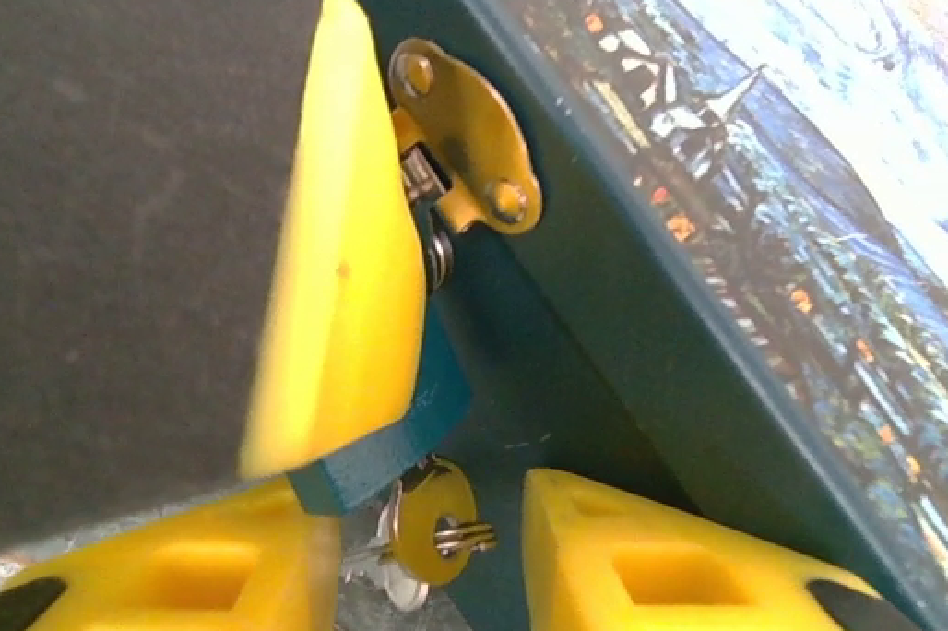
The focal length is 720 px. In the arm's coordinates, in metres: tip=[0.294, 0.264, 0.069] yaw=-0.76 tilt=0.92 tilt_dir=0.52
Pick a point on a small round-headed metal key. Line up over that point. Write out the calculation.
Small round-headed metal key: pixel (436, 535)
Where the gripper would land: (436, 503)
Gap right in the picture: about -0.002 m
Gap up in the picture: about -0.003 m
Picture right, in the arm's axes = (cos(yaw), sin(yaw)) = (cos(-0.76), sin(-0.76)) = (0.725, -0.689)
Picture up, in the arm's axes = (-sin(yaw), cos(yaw)) = (0.689, 0.725)
Move = gap right * picture right + gap up * picture up = -0.002 * (0.725, -0.689) + (-0.003) * (0.689, 0.725) = (-0.004, -0.001) m
Target = tip + move = (0.294, 0.264) + (-0.004, -0.001) = (0.290, 0.263) m
Length of the move = sqrt((-0.004)^2 + (-0.001)^2) = 0.004 m
Lined up already (within 0.02 m)? 0.004 < 0.02, so yes
